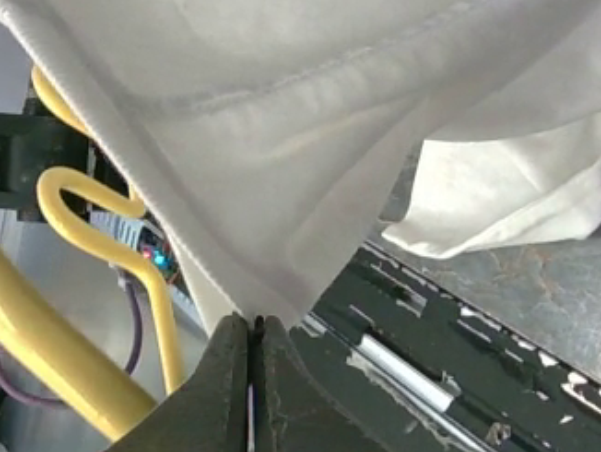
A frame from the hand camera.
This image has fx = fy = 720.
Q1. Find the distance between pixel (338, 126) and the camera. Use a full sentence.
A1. From the look of it, pixel (338, 126) is 7.1 inches from the camera.

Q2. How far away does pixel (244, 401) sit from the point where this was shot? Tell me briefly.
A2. The photo places pixel (244, 401) at a depth of 4.0 inches.

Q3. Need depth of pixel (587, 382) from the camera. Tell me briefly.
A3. The camera sees pixel (587, 382) at a depth of 13.2 inches.

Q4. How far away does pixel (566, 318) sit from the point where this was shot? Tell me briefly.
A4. The photo places pixel (566, 318) at a depth of 13.6 inches.

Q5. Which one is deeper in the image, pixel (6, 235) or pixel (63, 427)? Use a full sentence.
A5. Of pixel (63, 427) and pixel (6, 235), the one with the larger depth is pixel (6, 235).

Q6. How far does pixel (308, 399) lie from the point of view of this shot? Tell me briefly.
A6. Pixel (308, 399) has a depth from the camera of 3.9 inches.

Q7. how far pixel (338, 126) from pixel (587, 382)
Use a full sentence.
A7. The vector from pixel (338, 126) to pixel (587, 382) has a length of 8.7 inches.

